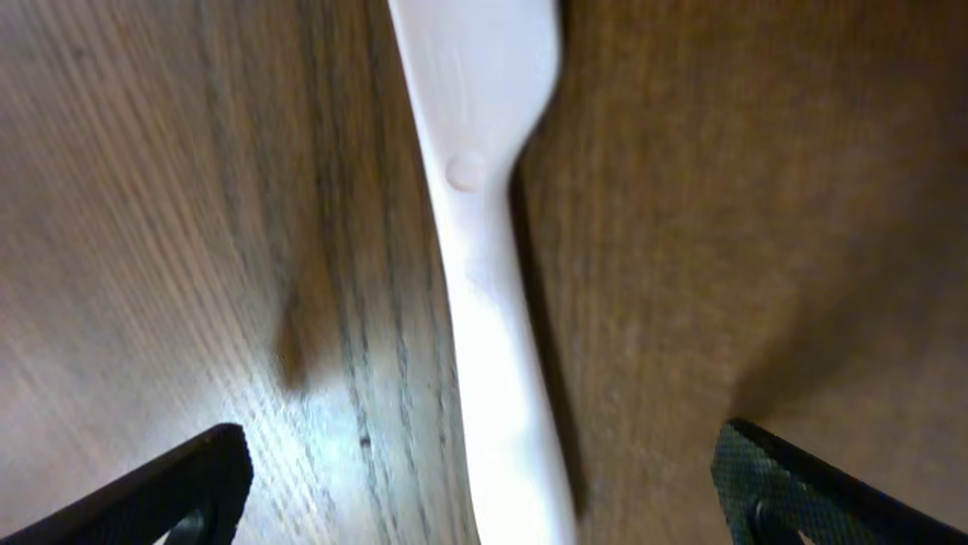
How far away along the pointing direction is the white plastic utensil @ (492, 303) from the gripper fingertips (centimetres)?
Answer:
0.8 centimetres.
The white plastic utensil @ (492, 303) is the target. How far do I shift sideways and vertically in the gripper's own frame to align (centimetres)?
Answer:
Right by 0.2 centimetres and up by 2.8 centimetres.
